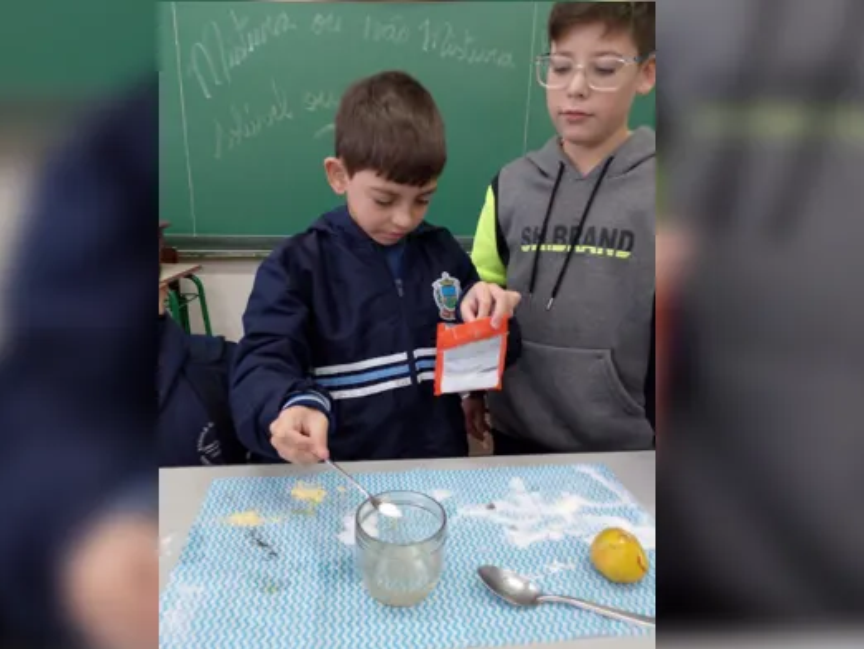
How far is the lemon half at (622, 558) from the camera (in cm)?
70.0
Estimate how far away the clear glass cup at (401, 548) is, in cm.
65.5
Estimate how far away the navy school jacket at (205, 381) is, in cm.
118.6
